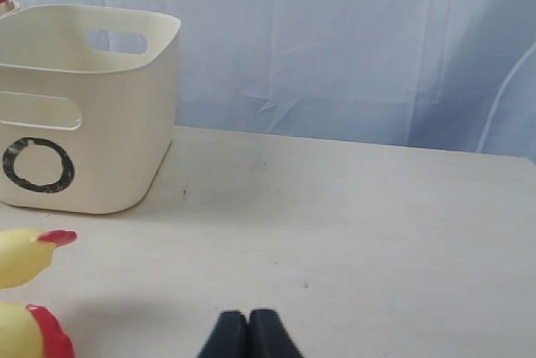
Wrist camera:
required lateral move for the small rubber chicken near column 3, row 343: left
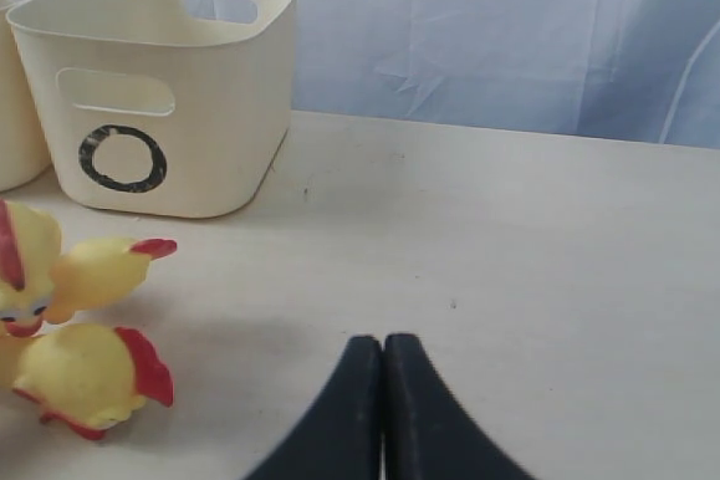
required lateral move for the small rubber chicken near column 88, row 374: left
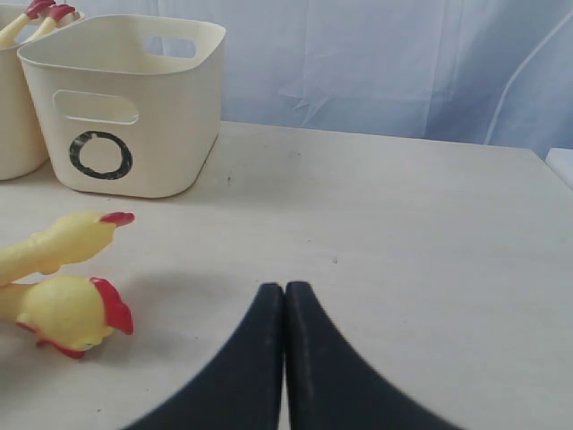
required lateral move for the small rubber chicken near column 70, row 311: left
